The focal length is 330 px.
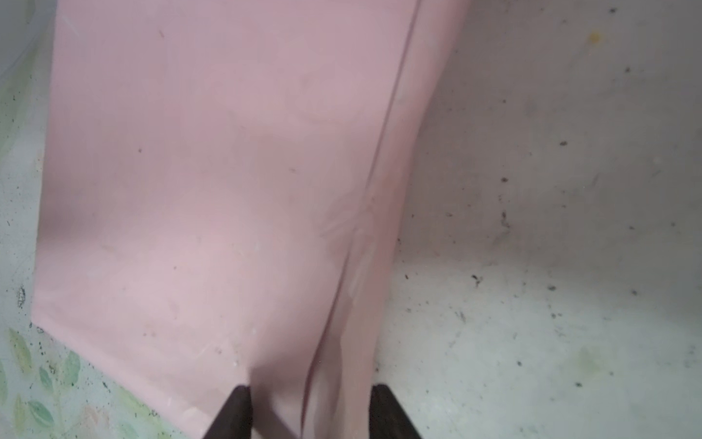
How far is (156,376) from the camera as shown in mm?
99

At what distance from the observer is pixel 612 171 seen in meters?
0.13

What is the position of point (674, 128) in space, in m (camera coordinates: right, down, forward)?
(0.111, -0.030, 0.128)

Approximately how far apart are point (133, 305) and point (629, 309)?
0.585ft

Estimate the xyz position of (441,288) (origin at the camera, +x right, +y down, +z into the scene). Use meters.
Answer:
(0.039, 0.029, 0.153)

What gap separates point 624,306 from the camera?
136 millimetres

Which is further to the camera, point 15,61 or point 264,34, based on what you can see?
point 15,61

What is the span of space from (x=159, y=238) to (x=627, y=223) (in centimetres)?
16.5

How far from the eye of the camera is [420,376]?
0.16m

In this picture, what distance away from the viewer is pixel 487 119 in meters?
0.14

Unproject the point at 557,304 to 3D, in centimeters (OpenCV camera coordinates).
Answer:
(8.1, 3.1, 14.1)

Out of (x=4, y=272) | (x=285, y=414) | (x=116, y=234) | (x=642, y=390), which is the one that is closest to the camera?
(x=285, y=414)

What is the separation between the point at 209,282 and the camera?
91 millimetres

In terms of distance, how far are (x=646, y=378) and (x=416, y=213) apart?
10.0 centimetres

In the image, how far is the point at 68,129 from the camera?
4.25 inches

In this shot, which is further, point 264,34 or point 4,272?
point 4,272

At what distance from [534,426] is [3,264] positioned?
0.40 metres

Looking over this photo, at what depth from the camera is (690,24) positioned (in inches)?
4.95

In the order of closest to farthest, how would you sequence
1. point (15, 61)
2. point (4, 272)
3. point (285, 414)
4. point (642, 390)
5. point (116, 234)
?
point (285, 414)
point (116, 234)
point (642, 390)
point (15, 61)
point (4, 272)

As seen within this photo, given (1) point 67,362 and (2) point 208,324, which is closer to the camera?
(2) point 208,324

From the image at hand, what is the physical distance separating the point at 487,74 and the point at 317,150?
98 mm

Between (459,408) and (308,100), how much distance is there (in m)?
0.14

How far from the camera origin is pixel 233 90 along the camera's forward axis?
8.6cm
